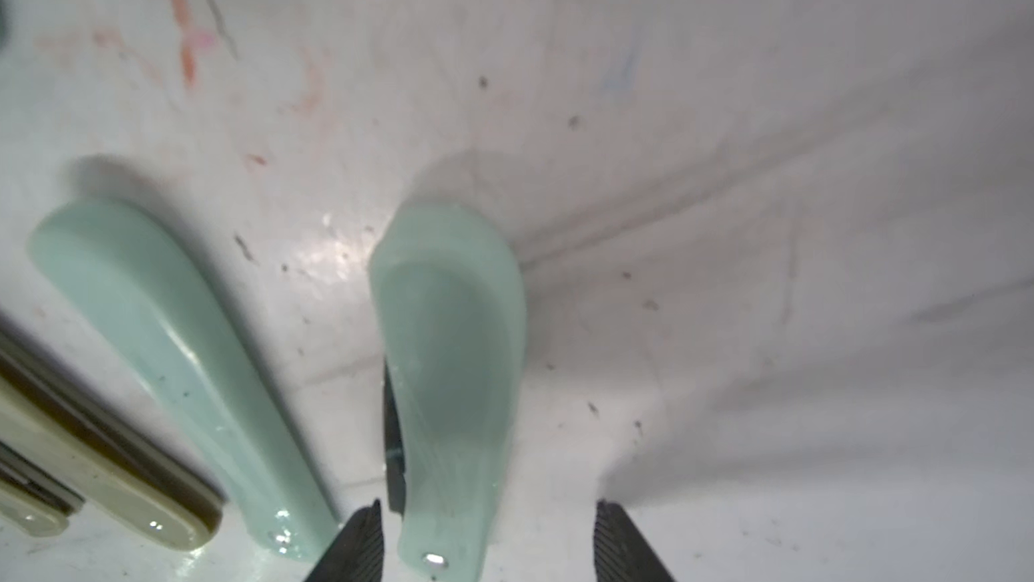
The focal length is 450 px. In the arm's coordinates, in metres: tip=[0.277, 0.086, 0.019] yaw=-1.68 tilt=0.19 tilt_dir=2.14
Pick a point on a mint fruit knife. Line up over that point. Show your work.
Mint fruit knife: at (105, 252)
Spot straight below the gripper: (489, 523)
Gap right in the image: about -0.061 m
Gap up in the image: about 0.059 m
Image right, in the arm's axes = (cos(yaw), sin(yaw)) = (cos(-1.68), sin(-1.68)) = (-0.109, -0.994)
Image up, in the arm's axes = (-sin(yaw), cos(yaw)) = (0.994, -0.109)
Move = gap right * image right + gap up * image up = -0.061 * (-0.109, -0.994) + 0.059 * (0.994, -0.109) = (0.065, 0.054) m
Goal = tip + move = (0.277, 0.086) + (0.065, 0.054) = (0.342, 0.140) m
Distance to move = sqrt(0.065^2 + 0.054^2) = 0.085 m
Lined up to begin with (within 0.02 m)? 0.085 >= 0.02, so no
